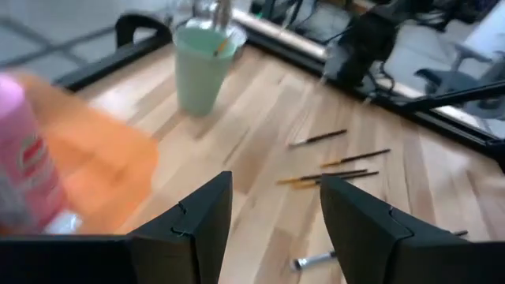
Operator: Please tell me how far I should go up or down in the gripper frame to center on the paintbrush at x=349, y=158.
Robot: Down 108 mm.
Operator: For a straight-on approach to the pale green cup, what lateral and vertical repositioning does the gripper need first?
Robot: Left 76 mm; up 36 mm.
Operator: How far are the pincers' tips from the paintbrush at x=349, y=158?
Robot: 337 mm.
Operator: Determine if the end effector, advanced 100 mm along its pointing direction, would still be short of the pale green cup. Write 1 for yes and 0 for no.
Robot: 1
